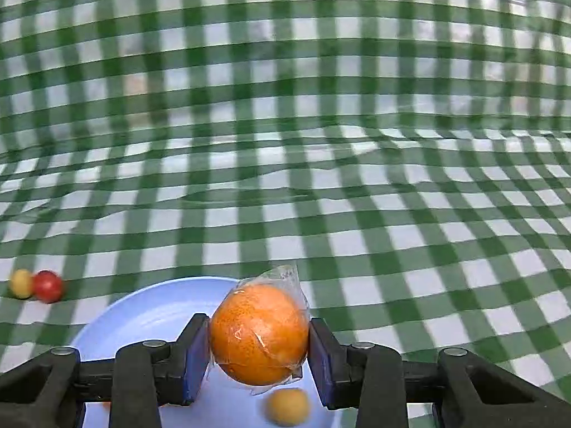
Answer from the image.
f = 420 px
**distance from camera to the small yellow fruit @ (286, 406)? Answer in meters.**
0.25

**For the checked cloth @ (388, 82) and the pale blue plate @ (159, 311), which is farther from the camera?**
checked cloth

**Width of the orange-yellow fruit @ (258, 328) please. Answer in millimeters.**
31

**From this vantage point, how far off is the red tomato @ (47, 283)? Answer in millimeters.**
359

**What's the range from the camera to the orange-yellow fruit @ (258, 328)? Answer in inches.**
5

